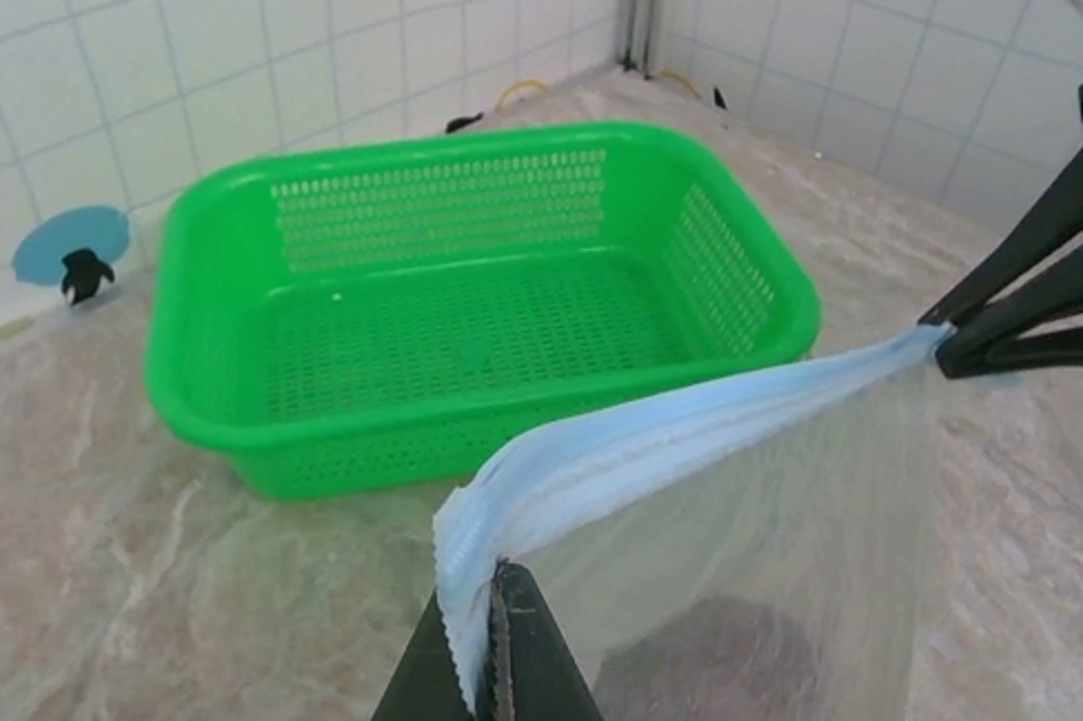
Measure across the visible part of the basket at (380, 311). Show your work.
Physical span ≈ 37.6 cm
Edge pixels: (148, 348), (792, 255)
Span in pixels = √((792 − 148)² + (348 − 255)²) = 651 px
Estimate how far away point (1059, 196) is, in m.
0.253
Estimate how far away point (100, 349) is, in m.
0.613
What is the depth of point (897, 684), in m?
0.421
